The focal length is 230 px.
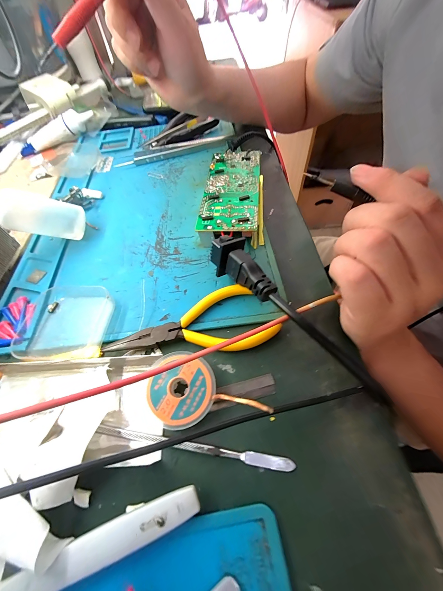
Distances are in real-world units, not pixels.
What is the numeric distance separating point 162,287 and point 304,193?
109.7 centimetres

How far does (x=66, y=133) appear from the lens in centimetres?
36.1

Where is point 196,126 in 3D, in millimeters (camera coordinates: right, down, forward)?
(-38, -254, 347)

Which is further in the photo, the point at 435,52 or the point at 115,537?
the point at 435,52

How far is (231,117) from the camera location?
315mm

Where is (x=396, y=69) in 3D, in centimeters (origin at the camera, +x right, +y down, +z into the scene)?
(17.6, -22.7, 23.2)

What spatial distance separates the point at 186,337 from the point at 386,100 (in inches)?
12.85

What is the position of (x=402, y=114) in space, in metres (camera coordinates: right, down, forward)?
(0.187, -0.187, 0.238)

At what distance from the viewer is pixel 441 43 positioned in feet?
0.644

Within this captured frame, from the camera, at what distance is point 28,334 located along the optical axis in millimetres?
184

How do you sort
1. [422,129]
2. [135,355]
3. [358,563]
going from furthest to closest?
[422,129]
[135,355]
[358,563]

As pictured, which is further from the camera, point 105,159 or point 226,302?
point 105,159

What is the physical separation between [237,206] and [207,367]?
0.151 metres

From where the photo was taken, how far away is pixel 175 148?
323 millimetres

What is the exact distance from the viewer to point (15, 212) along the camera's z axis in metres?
0.204

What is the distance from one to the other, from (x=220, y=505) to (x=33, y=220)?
268mm

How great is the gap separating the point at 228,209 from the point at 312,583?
0.804ft

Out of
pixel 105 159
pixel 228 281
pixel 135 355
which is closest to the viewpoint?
pixel 135 355

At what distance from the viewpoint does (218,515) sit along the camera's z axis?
0.121 metres

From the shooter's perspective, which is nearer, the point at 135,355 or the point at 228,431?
the point at 228,431

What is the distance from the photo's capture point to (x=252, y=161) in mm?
258

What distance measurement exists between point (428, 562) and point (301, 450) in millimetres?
66

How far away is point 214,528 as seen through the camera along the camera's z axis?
117 mm
